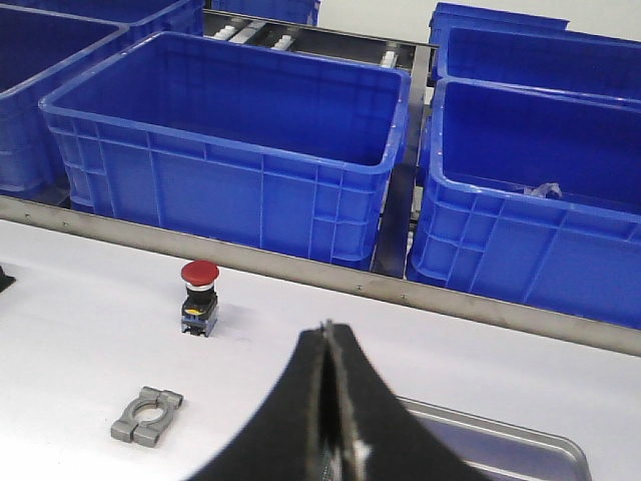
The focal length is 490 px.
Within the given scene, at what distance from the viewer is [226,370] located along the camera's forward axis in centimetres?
49.7

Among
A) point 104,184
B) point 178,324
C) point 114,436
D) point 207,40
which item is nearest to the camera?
point 114,436

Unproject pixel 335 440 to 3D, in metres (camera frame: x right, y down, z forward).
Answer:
(0.003, 0.040, 0.094)

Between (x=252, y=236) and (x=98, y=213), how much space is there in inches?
8.48

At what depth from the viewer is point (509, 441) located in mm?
456

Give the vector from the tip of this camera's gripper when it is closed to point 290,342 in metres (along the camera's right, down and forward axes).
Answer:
(-0.032, 0.092, 0.424)

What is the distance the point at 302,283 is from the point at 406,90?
314 mm

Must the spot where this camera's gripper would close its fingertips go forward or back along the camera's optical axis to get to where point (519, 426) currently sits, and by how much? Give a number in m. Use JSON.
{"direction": "forward", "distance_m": 0.346}

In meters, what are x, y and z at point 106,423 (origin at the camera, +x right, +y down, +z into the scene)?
(-0.182, 0.168, 0.430)

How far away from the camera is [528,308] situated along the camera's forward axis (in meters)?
0.583

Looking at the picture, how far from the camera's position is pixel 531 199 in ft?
1.665

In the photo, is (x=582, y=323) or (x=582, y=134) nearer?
(x=582, y=323)

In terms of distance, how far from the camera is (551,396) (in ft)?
1.684

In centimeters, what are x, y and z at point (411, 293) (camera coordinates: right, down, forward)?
(11.6, 7.9, 60.9)

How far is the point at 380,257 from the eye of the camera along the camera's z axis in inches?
24.98

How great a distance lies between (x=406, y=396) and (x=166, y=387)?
232 mm

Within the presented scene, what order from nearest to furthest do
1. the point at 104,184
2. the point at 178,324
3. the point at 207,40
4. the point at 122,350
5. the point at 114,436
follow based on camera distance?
1. the point at 114,436
2. the point at 122,350
3. the point at 178,324
4. the point at 104,184
5. the point at 207,40

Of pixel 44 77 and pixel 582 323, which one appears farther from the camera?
pixel 44 77

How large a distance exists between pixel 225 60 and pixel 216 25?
0.672 m

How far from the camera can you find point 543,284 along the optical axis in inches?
22.45

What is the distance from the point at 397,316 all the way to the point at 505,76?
0.643 meters

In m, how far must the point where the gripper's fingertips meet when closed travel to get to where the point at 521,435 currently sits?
0.420

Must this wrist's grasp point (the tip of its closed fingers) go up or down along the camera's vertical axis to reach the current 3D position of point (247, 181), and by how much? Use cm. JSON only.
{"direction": "up", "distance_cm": 8.7}

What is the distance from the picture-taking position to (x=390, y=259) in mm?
633

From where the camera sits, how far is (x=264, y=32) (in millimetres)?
1367

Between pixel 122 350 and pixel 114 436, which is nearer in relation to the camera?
pixel 114 436

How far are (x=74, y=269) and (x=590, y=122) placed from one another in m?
0.743
